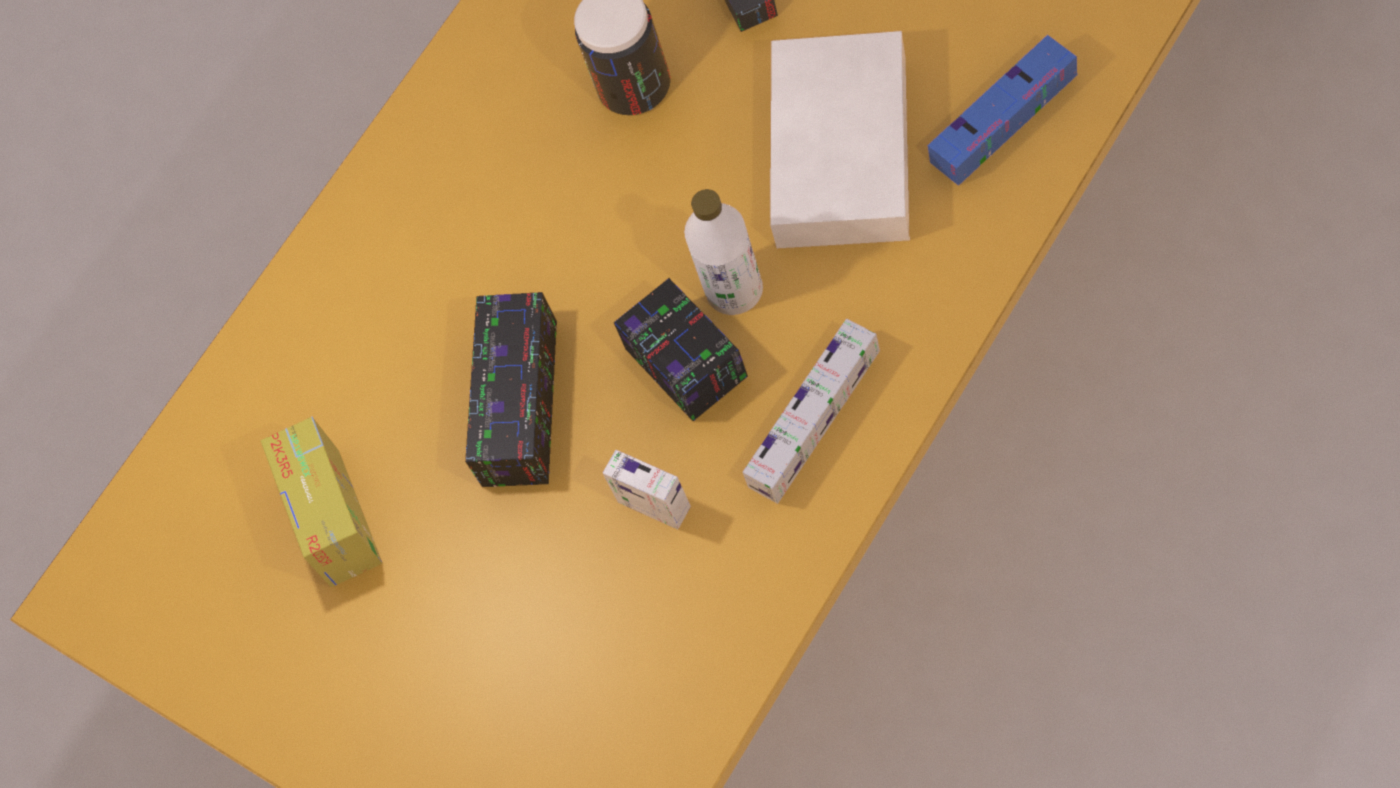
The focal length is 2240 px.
Question: How wide is the box at column 511, row 390 from the gripper's point of view? No need to be exact. Use a full sentence.
Answer: The span of the box at column 511, row 390 from edge to edge is 0.1 m.

Question: Would the bottle make it through a 0.1 m-wide passage?
Answer: Yes

Question: I need the length of the box at column 511, row 390. No need to be exact. Use a full sentence.
Answer: The actual length of the box at column 511, row 390 is close to 0.2 m.

